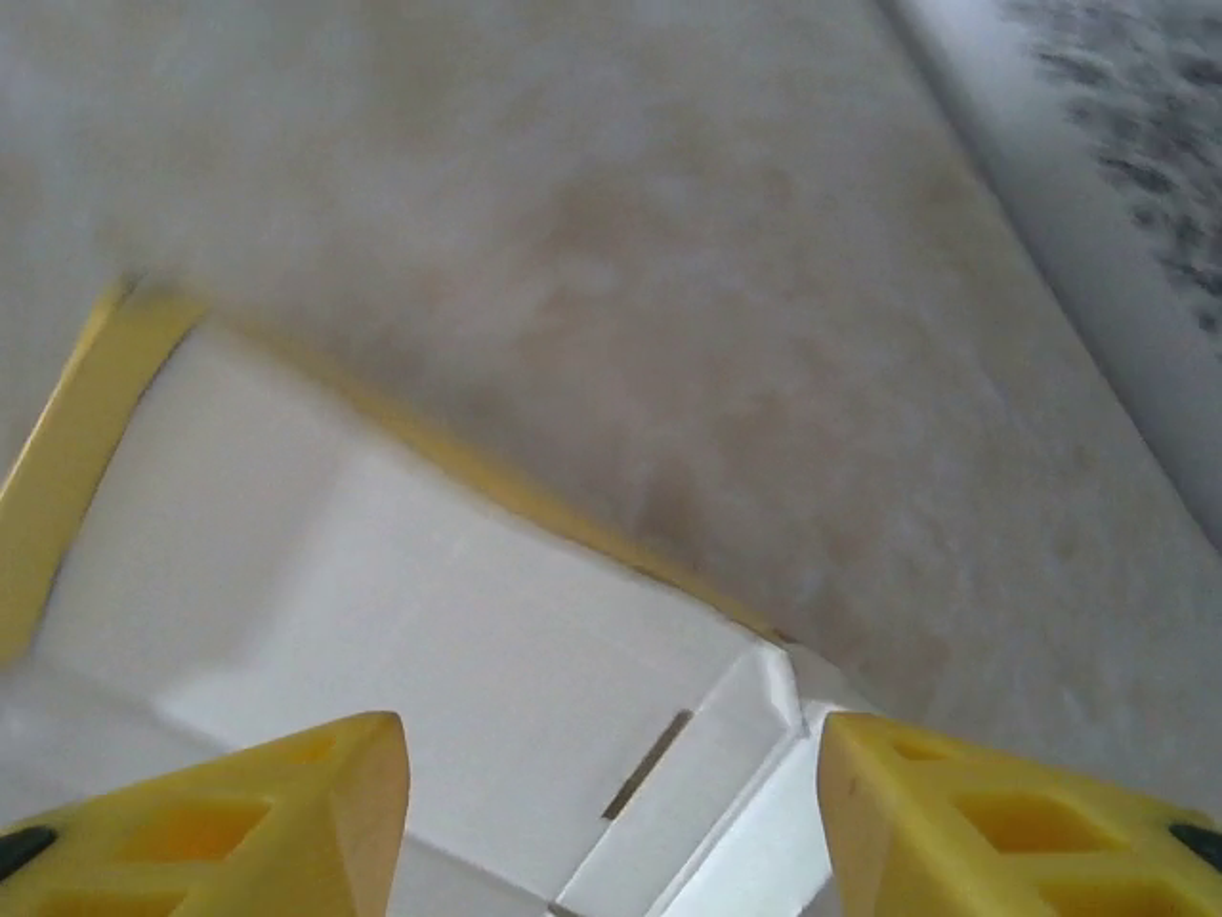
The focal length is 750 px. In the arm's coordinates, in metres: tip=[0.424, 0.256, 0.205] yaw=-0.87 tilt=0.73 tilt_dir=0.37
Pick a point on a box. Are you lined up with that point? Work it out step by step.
Box: at (440, 631)
Where the gripper would land if lowered vertically: (463, 680)
Gap right in the image ≈ -0.009 m
Gap up in the image ≈ 0.017 m
Image right, in the arm's axes = (cos(yaw), sin(yaw)) = (cos(-0.87), sin(-0.87)) = (0.645, -0.764)
Image up, in the arm's axes = (-sin(yaw), cos(yaw)) = (0.764, 0.645)
Move = gap right × image right + gap up × image up = -0.009 × (0.645, -0.764) + 0.017 × (0.764, 0.645) = (0.007, 0.018) m
Target = tip + move = (0.424, 0.256) + (0.007, 0.018) = (0.431, 0.274) m
Distance to move = √(0.007² + 0.018²) = 0.019 m
Lined up (within 0.02 m)? 0.019 < 0.02, so yes
